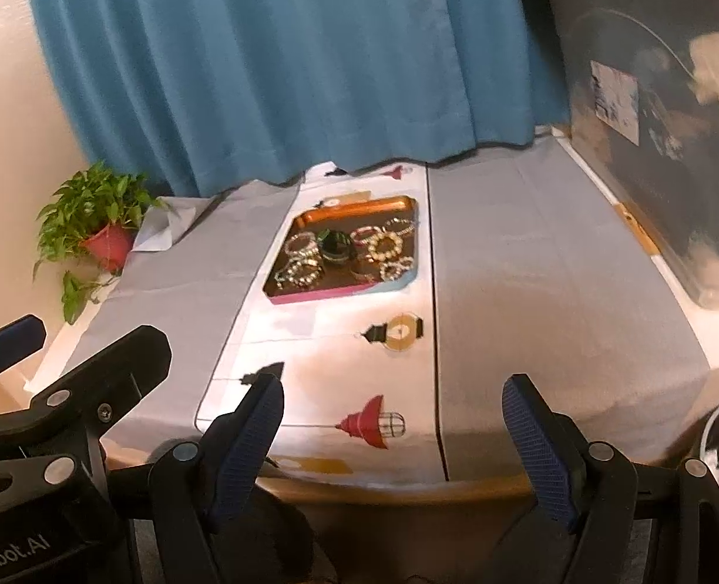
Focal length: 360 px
> How far from the camera would you say point (548,63) is? No need to be exact. Use a full sentence.
The distance from the camera to point (548,63) is 0.61 meters.
> If I'm looking through this camera, how far away is point (182,352)? No need to be exact. Use a full sentence.
The z-distance from the camera to point (182,352) is 0.55 meters.
> How far from the camera would you say point (568,325) is? No need to be exact. Use a full sentence.
From the lens, point (568,325) is about 0.39 meters away.
